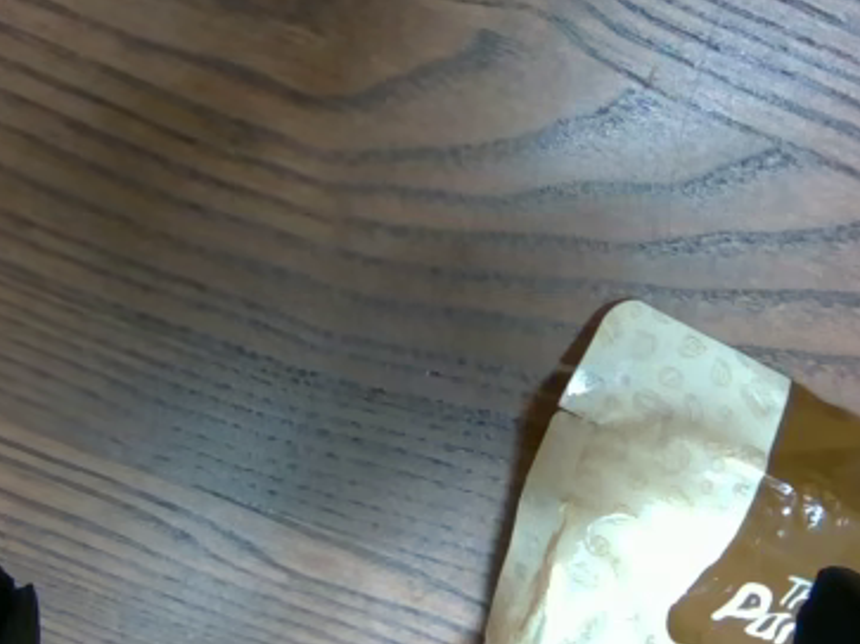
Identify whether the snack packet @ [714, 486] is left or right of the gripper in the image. right
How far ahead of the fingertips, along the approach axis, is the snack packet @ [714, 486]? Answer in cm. 7.3 centimetres
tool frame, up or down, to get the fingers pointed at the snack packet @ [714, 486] down
